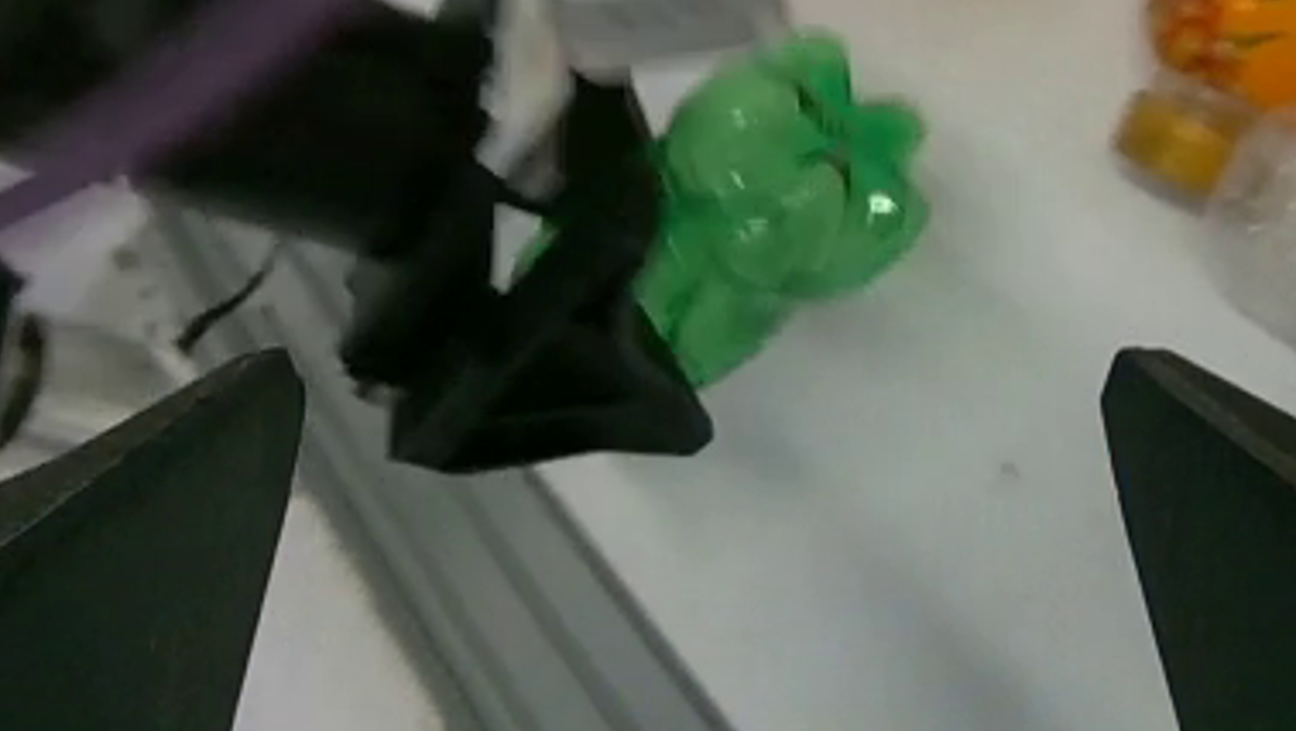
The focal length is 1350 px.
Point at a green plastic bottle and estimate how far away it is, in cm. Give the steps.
Pixel: (786, 200)
Opposite edges: (697, 85), (834, 295)
Span in pixels = √((834 - 697)² + (295 - 85)²) = 251 px
True span ≈ 5.9 cm
Distance = focal length · true span / span in pixels = 1350 · 5.9 / 251 = 31.7 cm
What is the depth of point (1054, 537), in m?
0.380
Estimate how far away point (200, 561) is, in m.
0.122
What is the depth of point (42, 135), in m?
0.244
